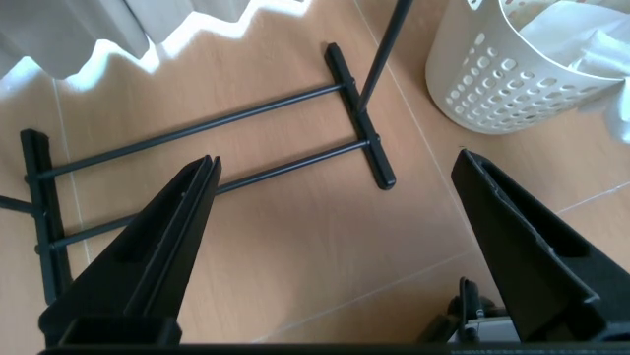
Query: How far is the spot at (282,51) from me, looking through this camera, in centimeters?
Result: 88.8
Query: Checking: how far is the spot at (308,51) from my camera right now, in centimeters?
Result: 89.1
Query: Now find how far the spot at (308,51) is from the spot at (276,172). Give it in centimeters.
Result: 36.8
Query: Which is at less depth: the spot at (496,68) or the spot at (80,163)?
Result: spot at (496,68)
